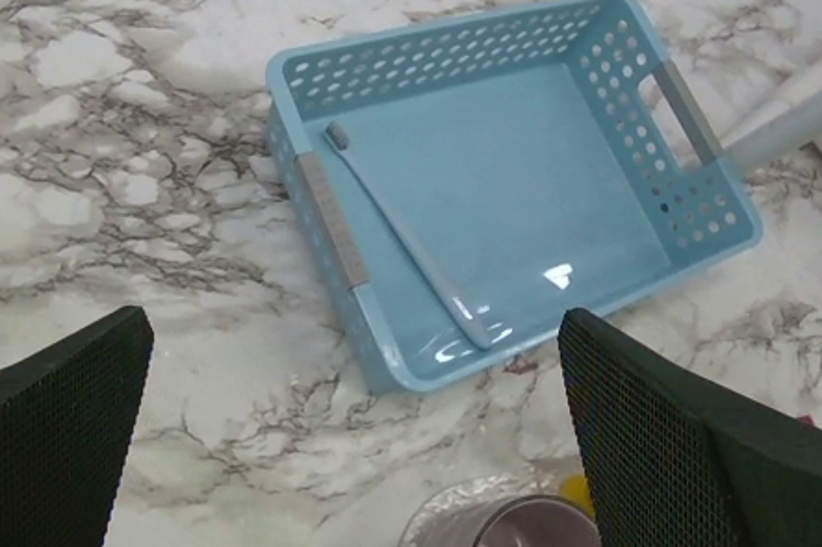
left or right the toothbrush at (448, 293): right
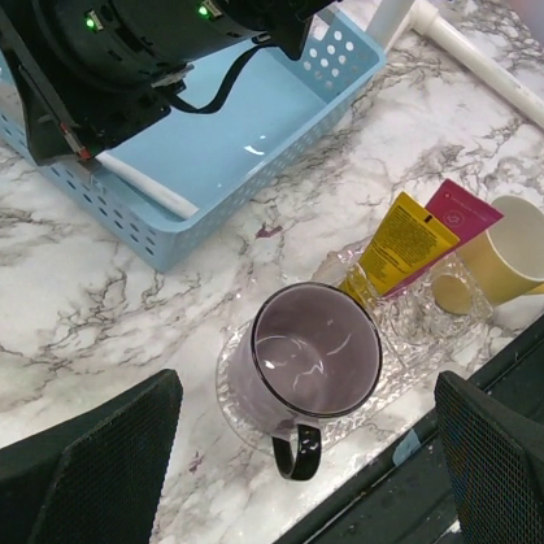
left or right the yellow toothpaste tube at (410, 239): right
